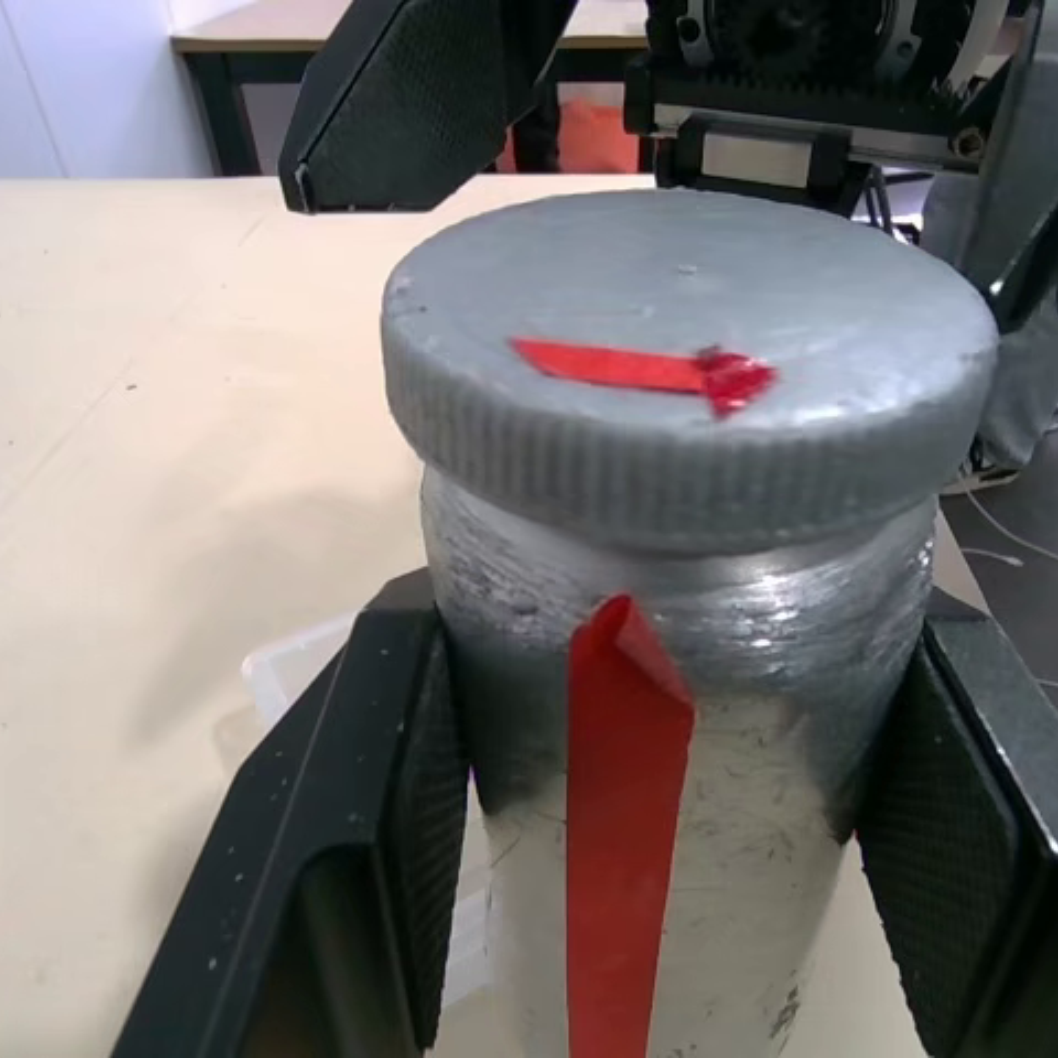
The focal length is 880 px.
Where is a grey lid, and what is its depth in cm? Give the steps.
Location: (878, 340)
Opposite edges: (386, 371), (990, 371)
Apparent size = 990 - 386 = 604 px
Physical size ≈ 4.3 cm
Distance from the camera = focal length × physical size / apparent size = 880 × 4.3 / 604 = 6.3 cm
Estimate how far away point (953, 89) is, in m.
0.127
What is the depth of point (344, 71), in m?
0.093
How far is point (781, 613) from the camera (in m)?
0.061
